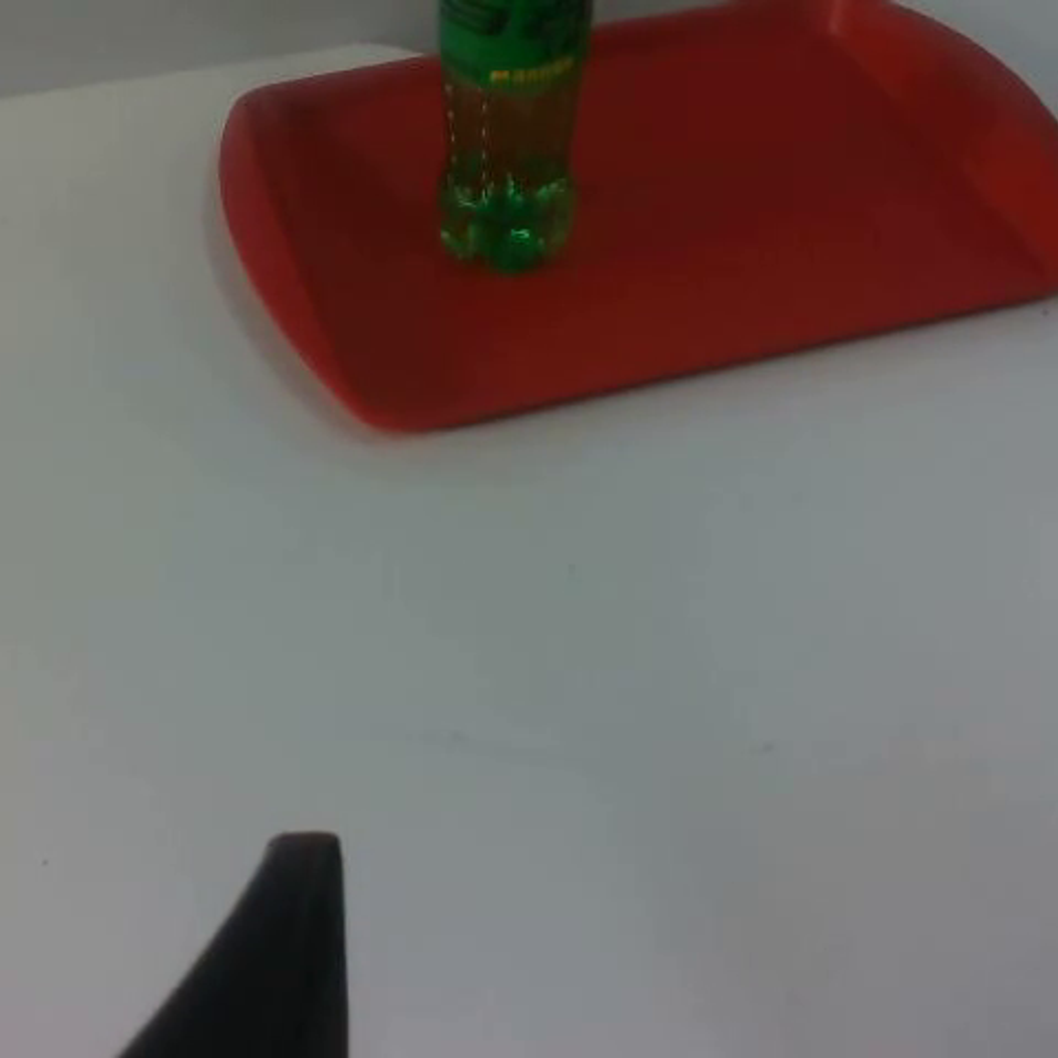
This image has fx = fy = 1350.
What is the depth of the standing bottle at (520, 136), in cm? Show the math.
True size ≈ 5.3 cm
Endpoints: (446, 136), (571, 136)
Size in the image = 571 − 446 = 125 px
Depth = focal length × true size ÷ size in the image = 1350 × 5.3 ÷ 125 = 57.2 cm
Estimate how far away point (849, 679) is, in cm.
47.5
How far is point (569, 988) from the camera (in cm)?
40.5
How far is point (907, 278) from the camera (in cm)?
60.9
